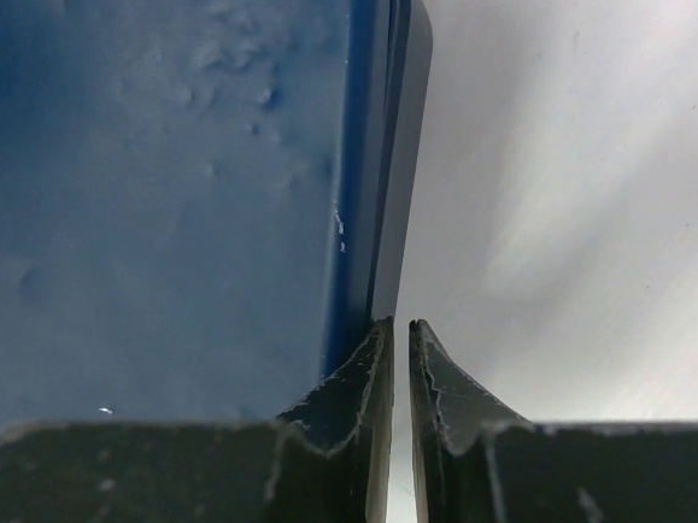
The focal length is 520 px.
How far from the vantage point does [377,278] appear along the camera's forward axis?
0.148 metres

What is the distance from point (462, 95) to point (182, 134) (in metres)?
0.087

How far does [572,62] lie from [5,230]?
0.170m

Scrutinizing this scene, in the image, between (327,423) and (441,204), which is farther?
(441,204)

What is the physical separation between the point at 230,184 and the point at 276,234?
1.7 centimetres

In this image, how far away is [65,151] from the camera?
0.142 meters

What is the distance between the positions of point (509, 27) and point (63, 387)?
0.553ft

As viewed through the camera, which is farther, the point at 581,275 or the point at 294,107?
the point at 581,275

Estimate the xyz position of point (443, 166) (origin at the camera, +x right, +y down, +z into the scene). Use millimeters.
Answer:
(32, -32, 173)

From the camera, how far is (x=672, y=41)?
14.7cm

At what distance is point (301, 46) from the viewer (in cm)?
12.1

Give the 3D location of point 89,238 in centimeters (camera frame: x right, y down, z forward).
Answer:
(-6.7, -0.6, 14.4)

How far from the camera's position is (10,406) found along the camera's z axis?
16.0 centimetres

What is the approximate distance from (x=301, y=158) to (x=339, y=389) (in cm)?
5.8

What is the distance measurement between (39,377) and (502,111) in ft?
0.521

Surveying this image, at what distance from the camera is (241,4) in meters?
0.124

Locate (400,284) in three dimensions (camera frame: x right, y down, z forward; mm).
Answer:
(19, 8, 186)

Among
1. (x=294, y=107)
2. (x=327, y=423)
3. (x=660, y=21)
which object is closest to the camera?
(x=327, y=423)

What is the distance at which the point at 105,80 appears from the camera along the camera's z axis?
0.136 m

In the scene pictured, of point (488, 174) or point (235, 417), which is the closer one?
point (235, 417)

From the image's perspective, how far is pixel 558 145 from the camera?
0.162 metres

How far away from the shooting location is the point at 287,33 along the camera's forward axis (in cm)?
12.1

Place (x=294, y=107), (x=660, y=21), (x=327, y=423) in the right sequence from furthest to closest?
1. (x=660, y=21)
2. (x=294, y=107)
3. (x=327, y=423)
